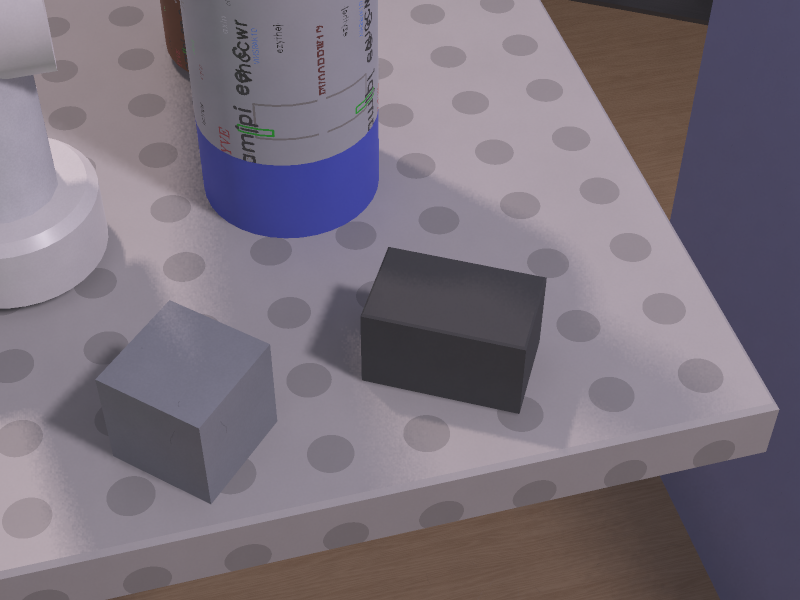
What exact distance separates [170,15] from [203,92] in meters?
0.105

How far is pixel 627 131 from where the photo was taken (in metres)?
2.074

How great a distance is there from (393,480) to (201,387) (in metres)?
0.078

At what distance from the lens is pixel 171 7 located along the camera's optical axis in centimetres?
63.3

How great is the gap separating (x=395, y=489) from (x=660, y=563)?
44.21 inches

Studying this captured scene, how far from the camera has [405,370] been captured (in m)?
0.520

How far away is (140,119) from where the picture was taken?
63.9cm

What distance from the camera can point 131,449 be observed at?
49.7cm

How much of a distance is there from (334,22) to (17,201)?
0.139 metres

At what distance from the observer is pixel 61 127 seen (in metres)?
0.635

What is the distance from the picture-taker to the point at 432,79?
66.0 centimetres

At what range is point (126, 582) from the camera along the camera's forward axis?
1.622 feet

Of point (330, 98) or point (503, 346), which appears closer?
point (503, 346)

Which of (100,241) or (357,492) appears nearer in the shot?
(357,492)

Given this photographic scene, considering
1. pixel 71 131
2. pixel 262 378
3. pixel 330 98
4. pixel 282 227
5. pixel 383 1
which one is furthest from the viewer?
pixel 383 1

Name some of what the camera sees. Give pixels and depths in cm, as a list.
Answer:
- cube (189, 400): 47.0 cm

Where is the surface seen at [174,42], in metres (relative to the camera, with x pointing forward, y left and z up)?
(0.648, 0.104, 0.119)

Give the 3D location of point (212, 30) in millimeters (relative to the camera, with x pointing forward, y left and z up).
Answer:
(519, 69, 99)
